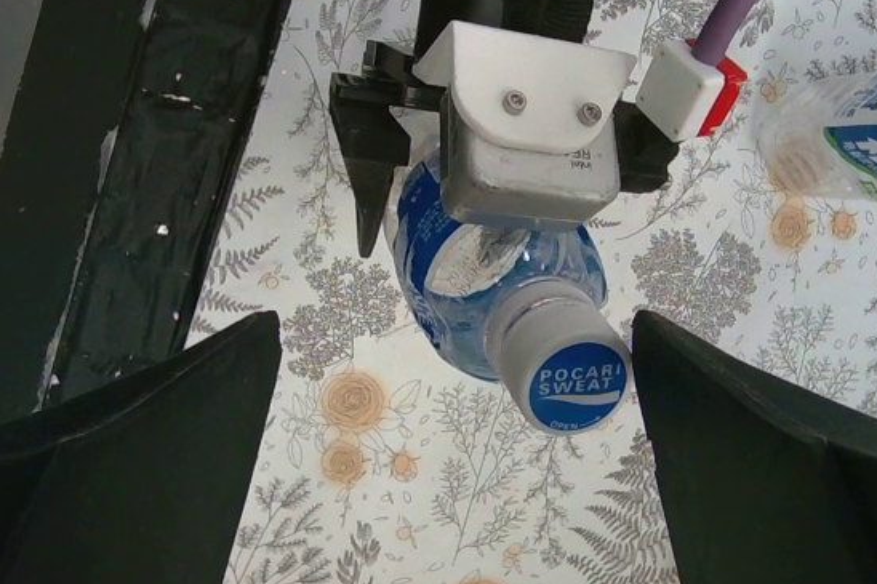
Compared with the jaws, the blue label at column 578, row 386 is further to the right in the image.
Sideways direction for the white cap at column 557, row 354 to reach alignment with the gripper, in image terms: left.
